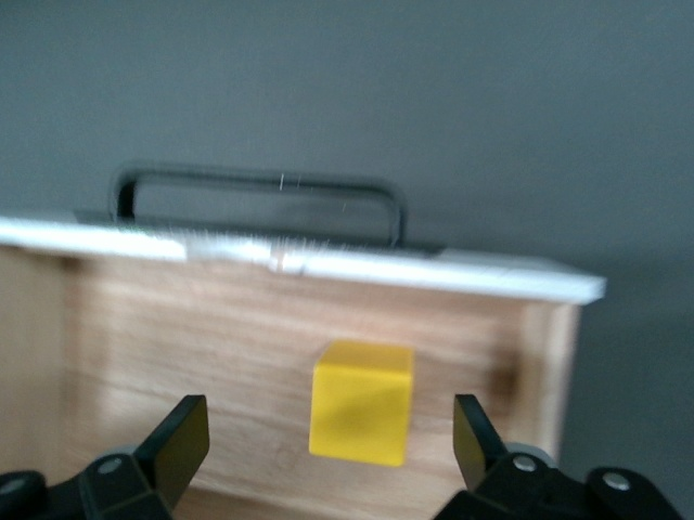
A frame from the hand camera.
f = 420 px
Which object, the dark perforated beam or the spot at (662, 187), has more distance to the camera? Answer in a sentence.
I can't tell, because I don't see any dark perforated beam.
